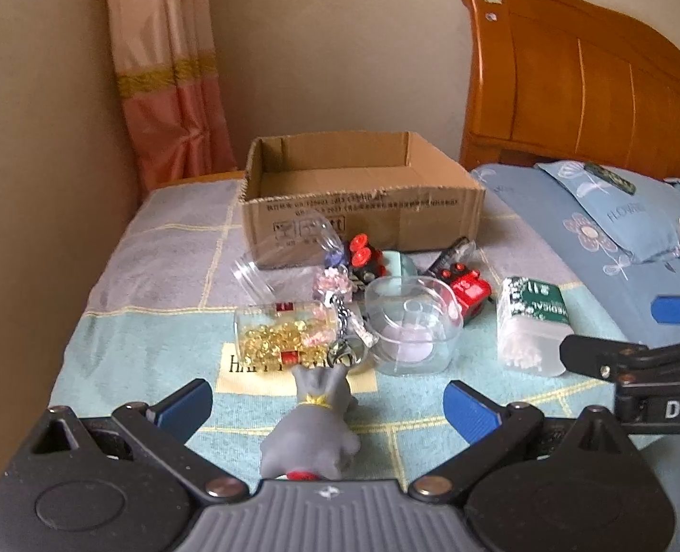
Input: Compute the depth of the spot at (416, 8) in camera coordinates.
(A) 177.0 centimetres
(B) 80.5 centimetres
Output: (B)
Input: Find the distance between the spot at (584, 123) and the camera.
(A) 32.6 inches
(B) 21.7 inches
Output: (A)
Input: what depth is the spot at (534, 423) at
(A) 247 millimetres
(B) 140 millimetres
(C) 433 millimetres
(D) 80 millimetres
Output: (D)
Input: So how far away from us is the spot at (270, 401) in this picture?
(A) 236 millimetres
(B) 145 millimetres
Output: (A)
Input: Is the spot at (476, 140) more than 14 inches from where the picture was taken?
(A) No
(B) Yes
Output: (B)
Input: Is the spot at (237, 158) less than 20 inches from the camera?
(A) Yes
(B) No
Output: (B)
